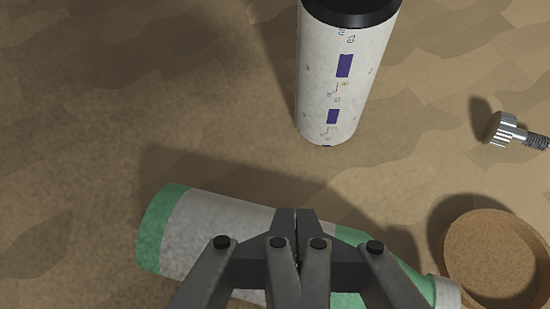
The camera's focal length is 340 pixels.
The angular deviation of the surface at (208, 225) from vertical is 84 degrees.
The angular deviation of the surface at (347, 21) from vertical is 45 degrees.
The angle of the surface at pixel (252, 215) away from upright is 56 degrees.
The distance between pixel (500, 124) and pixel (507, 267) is 102 mm.
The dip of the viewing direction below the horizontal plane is 65 degrees.
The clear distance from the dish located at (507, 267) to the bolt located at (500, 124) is 52 mm.
